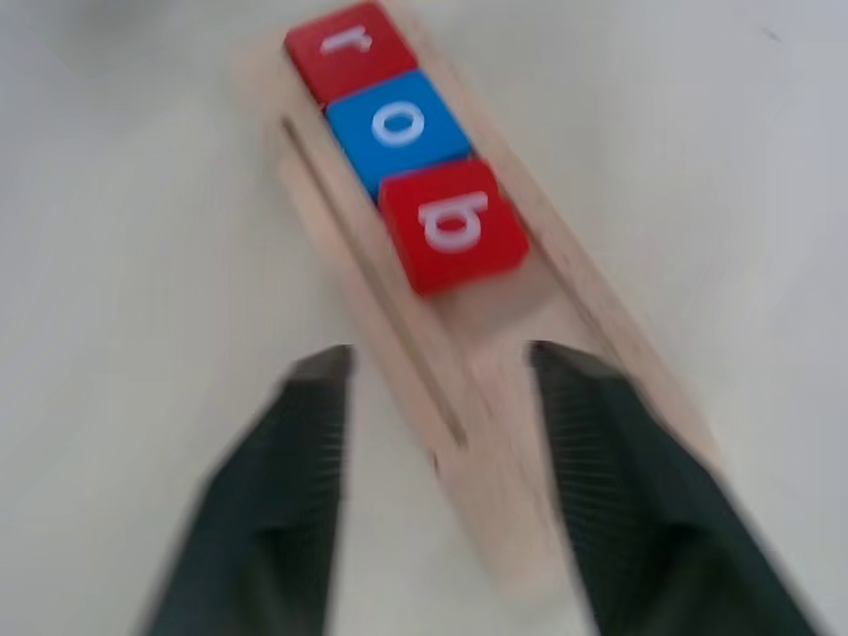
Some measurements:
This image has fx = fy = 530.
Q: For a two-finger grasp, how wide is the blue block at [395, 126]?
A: 3.1 cm
